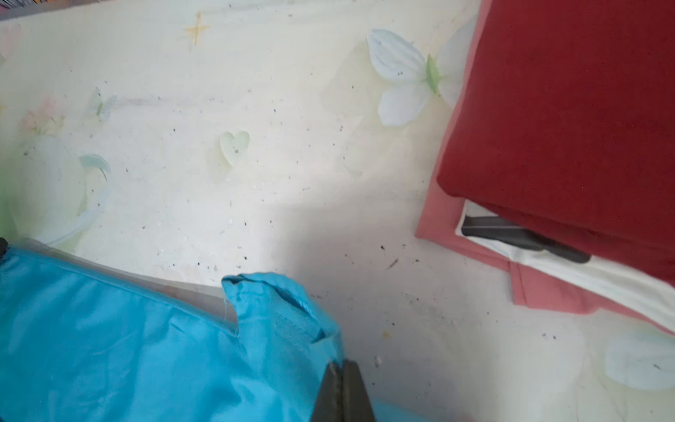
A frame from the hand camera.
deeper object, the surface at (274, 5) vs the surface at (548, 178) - The surface at (274, 5)
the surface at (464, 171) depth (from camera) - 16.4 centimetres
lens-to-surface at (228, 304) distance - 26.2 centimetres
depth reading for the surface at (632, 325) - 17.6 centimetres
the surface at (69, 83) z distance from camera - 36.3 centimetres
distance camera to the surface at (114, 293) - 29.8 centimetres
